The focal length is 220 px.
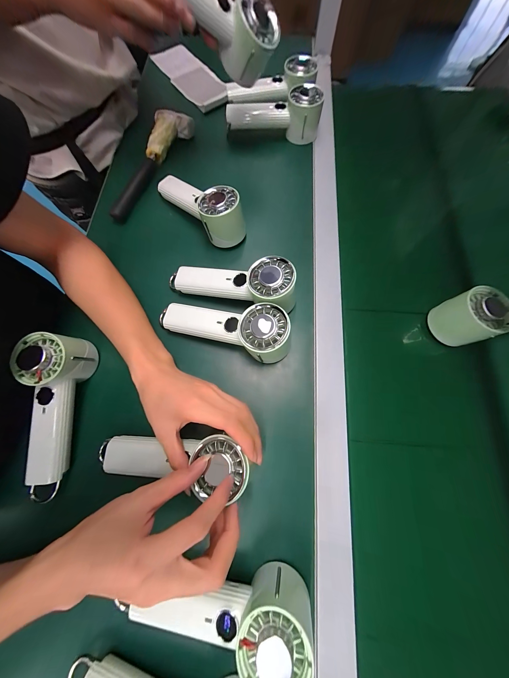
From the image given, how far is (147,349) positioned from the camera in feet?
0.908

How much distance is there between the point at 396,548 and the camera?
564mm

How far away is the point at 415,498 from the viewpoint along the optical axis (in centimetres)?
60.0

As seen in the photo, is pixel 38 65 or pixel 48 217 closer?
pixel 48 217

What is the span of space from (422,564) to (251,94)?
108.3 cm

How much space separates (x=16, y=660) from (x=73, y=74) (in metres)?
0.894

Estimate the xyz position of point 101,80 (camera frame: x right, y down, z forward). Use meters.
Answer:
(-0.234, -0.395, 0.335)

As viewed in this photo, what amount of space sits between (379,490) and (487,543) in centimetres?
22.1

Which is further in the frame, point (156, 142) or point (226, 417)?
point (156, 142)

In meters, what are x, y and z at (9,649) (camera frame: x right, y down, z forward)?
(-0.393, 0.498, 0.352)

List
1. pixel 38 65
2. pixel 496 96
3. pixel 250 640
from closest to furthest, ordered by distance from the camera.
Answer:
pixel 250 640 → pixel 38 65 → pixel 496 96

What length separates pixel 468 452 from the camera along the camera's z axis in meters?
0.584

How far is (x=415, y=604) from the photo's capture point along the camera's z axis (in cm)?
49.1

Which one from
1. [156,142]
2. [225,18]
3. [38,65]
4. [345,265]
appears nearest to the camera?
[225,18]

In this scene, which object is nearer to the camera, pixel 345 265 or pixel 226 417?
pixel 226 417

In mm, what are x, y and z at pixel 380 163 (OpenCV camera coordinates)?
(504, -701, 878)

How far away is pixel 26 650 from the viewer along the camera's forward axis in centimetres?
35.4

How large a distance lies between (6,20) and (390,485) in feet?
3.661

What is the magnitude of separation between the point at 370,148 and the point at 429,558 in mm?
1274

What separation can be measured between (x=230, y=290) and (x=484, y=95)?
2.912 ft

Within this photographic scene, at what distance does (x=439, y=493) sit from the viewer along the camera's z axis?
1.912 ft

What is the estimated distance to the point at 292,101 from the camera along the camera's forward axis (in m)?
0.386

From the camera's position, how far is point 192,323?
0.978 feet
